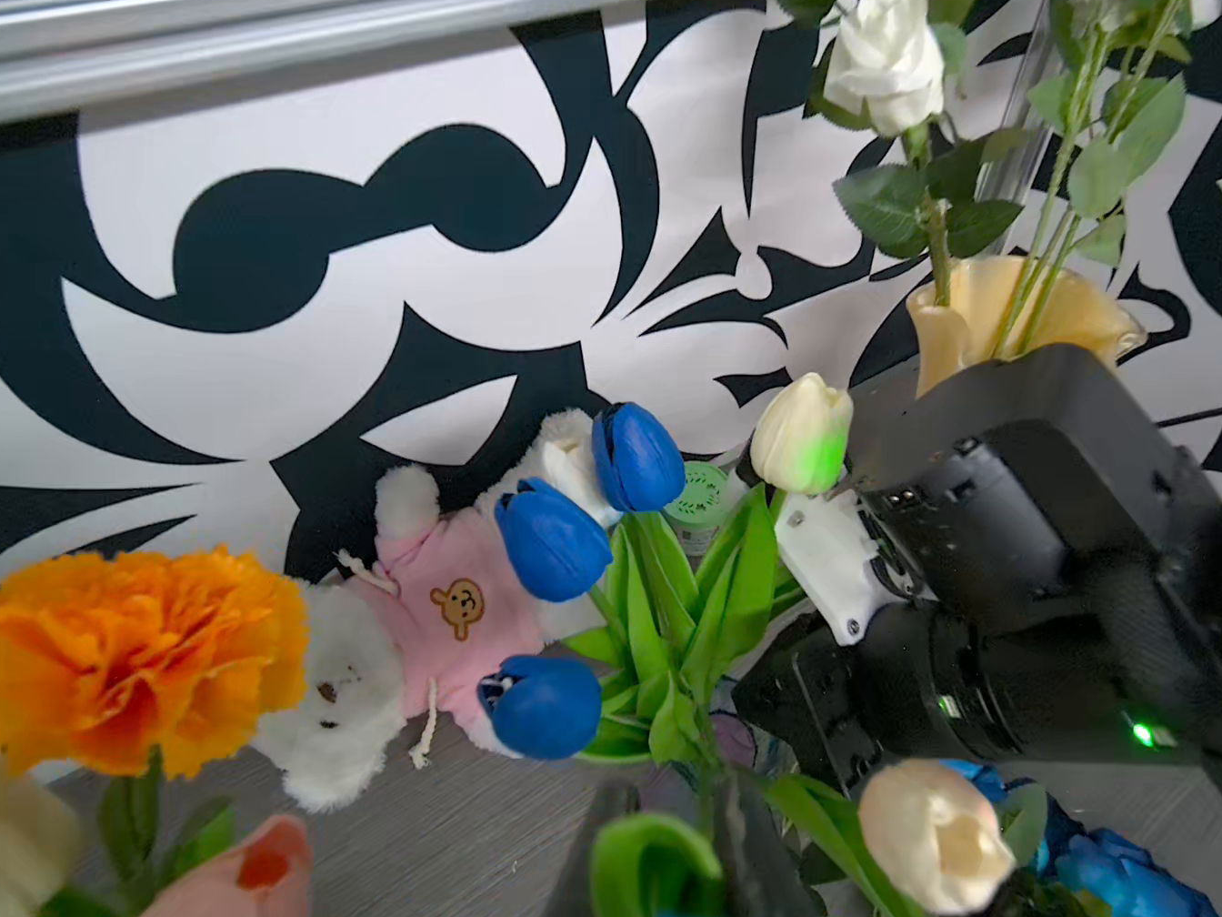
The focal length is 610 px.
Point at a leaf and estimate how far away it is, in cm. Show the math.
Position in the image: (650, 857)
Edges: (590, 884), (719, 861)
Span in the image = √((719 - 590)² + (884 - 861)²) = 131 px
True span ≈ 1.5 cm
Distance from the camera = focal length · true span / span in the image = 610 · 1.5 / 131 = 7.0 cm
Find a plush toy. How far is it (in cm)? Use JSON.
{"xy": [419, 606], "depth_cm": 43.1}
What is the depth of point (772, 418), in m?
0.236
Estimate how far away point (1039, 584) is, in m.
0.161
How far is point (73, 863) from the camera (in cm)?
15.7
